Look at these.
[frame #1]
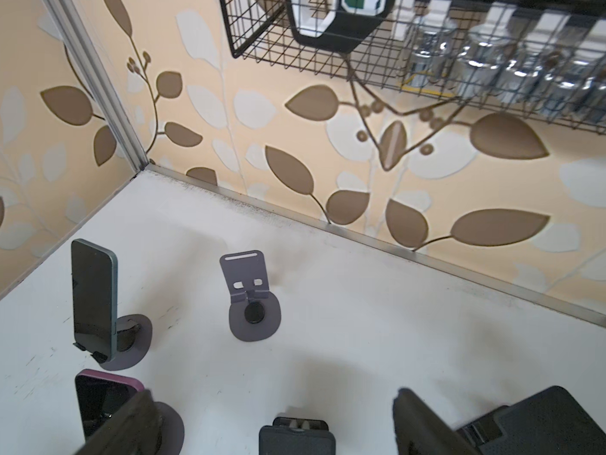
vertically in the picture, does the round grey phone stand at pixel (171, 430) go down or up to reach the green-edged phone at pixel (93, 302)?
up
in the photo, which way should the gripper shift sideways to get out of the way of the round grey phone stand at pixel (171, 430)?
right
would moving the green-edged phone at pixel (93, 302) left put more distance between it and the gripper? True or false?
true
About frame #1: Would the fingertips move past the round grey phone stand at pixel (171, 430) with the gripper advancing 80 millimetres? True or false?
false
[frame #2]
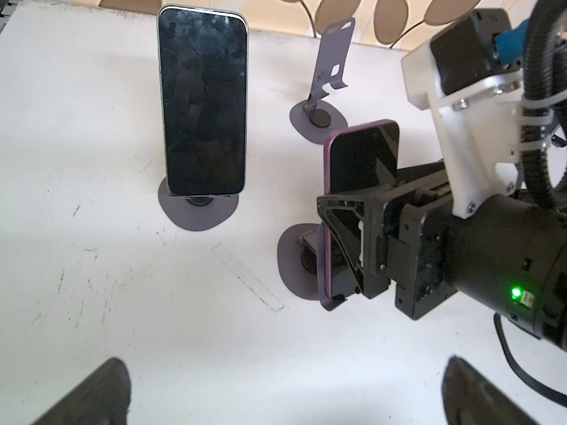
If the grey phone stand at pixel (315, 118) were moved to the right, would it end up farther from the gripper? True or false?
true
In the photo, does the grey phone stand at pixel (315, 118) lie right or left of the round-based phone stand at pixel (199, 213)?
right
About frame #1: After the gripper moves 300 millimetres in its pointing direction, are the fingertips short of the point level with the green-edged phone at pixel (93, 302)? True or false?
false
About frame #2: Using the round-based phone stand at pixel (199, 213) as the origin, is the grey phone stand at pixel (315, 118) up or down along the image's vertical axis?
up
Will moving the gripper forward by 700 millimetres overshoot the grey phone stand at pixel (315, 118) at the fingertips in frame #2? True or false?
true
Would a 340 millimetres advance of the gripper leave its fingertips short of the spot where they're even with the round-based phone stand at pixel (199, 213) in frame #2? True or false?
false
